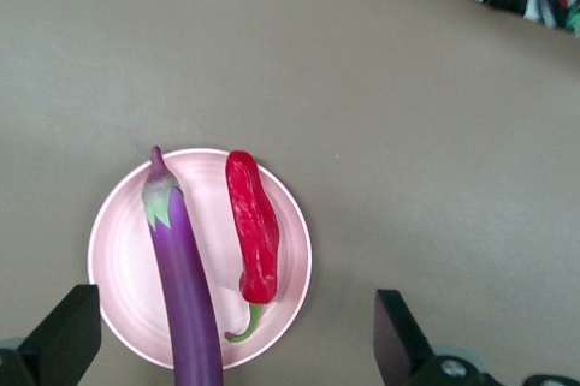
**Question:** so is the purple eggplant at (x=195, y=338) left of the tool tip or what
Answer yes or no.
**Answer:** Yes

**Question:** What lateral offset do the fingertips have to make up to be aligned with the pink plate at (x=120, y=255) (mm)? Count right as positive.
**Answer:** -125

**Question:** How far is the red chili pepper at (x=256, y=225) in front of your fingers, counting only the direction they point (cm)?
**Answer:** 22.6

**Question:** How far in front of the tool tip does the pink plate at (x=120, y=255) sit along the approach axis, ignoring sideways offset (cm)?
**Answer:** 26.0

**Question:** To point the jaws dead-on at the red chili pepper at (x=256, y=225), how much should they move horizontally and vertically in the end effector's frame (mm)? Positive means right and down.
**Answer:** 1, 29

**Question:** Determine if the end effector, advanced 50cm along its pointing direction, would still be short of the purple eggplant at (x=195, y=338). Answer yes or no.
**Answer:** No

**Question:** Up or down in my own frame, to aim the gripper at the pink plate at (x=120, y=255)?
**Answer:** down

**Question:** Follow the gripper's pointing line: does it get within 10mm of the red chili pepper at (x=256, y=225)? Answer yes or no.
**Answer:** No

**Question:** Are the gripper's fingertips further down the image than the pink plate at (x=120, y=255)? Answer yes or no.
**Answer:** Yes

